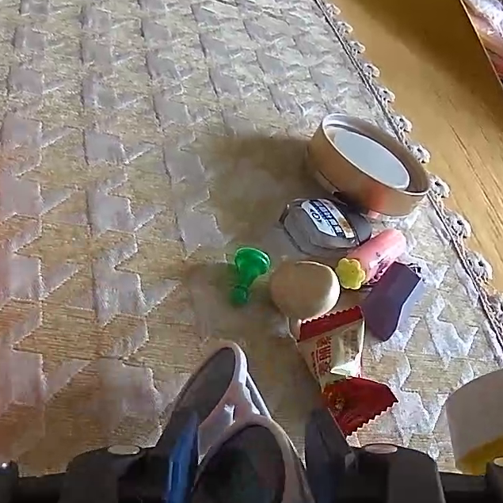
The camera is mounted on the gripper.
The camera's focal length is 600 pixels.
Query: If you stood where the camera is, facing the same way, which way, right or left, would you turn your head to look straight at the pink tube?
(A) left
(B) right
Result: (B) right
Query: If only the right half of the picture were kept, would the purple block @ <393, 299> be cropped out?
(A) yes
(B) no
Result: (B) no
Query: Which image direction, left or right, takes a centred tool toward the round tin @ <369, 165>?
(A) left
(B) right
Result: (B) right
Query: To put the pink tube dead centre, is aiming the camera a bit more to the left the correct fix?
(A) yes
(B) no
Result: (B) no
Query: If a laser pointer held at the beige stone put its dot on the purple block @ <393, 299>, in which direction across the image was it shining, left or right?
(A) right
(B) left
Result: (A) right
Query: Going by the picture, should the round tin @ <369, 165> be shifted left or right to make it less off-centre?
(A) right
(B) left
Result: (B) left
